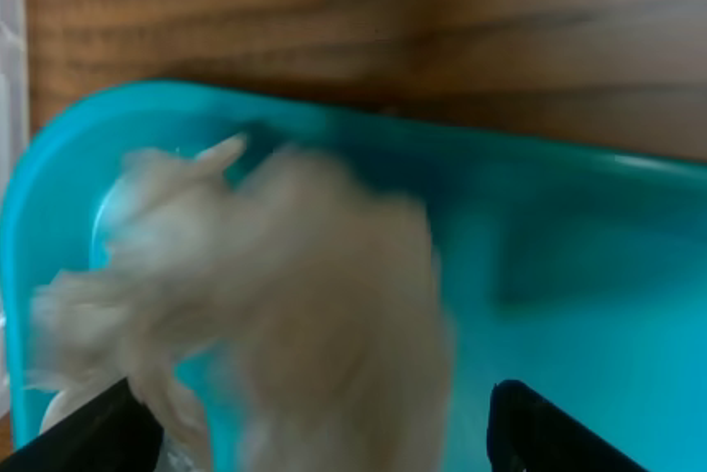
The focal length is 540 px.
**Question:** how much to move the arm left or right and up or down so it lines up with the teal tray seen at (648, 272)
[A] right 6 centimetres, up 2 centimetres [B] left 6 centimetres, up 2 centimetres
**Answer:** [A] right 6 centimetres, up 2 centimetres

